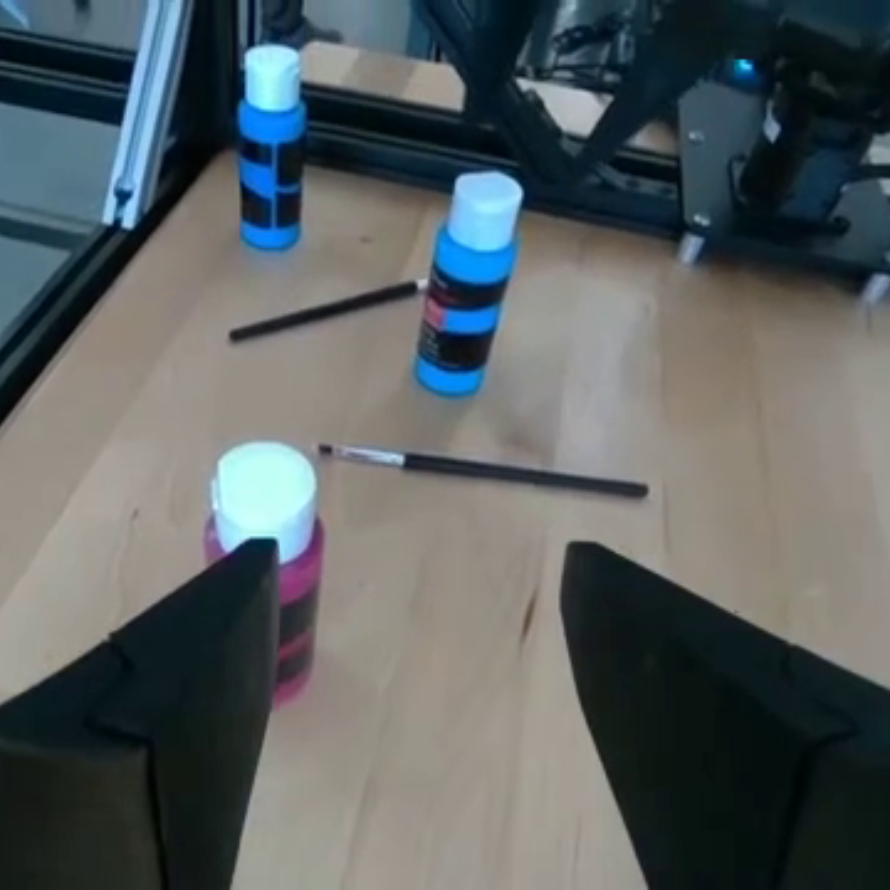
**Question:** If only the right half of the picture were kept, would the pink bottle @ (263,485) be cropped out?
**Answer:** yes

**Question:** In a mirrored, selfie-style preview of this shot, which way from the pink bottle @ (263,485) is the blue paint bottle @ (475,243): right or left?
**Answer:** left

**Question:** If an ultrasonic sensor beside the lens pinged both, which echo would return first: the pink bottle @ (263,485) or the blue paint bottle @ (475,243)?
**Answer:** the pink bottle

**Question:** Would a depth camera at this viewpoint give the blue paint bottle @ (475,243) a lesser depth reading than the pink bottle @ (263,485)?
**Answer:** no

